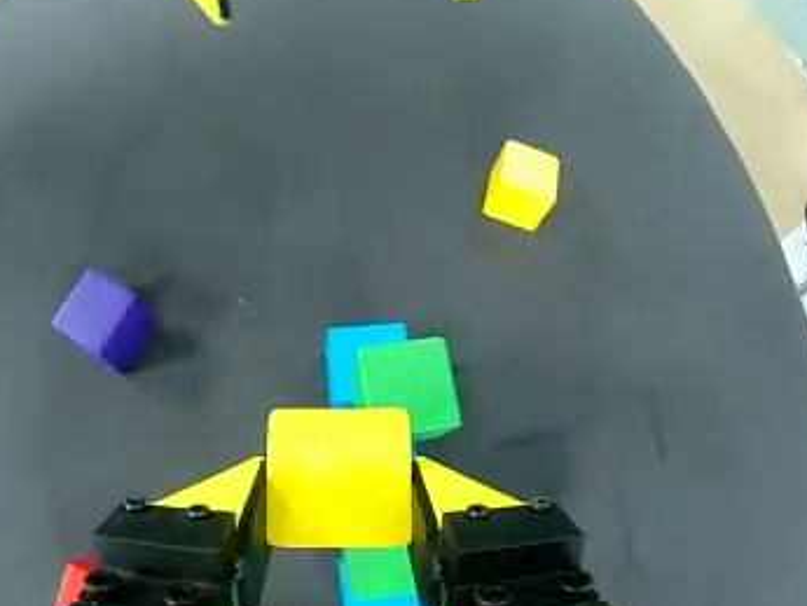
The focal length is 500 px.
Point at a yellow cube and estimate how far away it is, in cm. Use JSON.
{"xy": [338, 487], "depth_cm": 10.3}
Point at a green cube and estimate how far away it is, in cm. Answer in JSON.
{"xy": [405, 373], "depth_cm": 15.3}
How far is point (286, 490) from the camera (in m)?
0.10
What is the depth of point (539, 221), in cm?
24.4
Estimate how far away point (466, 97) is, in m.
0.30
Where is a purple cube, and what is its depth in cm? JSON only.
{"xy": [99, 314], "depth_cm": 18.3}
